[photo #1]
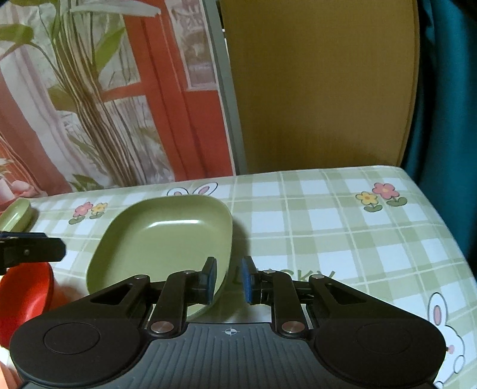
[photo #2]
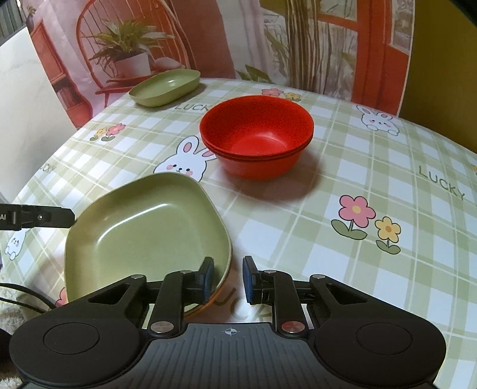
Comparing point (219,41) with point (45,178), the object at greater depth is point (219,41).
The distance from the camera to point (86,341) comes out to 1.7 inches.
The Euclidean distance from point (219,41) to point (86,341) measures 22.5 inches.
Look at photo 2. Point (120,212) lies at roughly 7.8 inches from the camera.
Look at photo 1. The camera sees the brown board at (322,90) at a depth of 10.8 inches.
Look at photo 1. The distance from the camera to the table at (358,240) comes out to 8.1 inches.
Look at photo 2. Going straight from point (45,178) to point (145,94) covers 11.4 inches.
